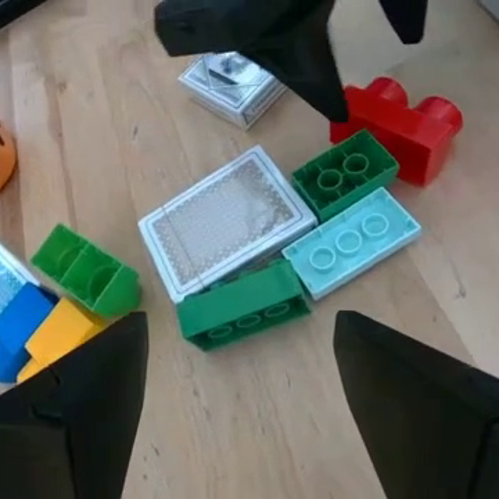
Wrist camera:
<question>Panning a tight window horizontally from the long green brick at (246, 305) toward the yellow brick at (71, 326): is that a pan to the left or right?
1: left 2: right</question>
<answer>1</answer>
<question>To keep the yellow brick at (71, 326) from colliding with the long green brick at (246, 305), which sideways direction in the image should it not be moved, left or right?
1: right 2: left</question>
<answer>1</answer>
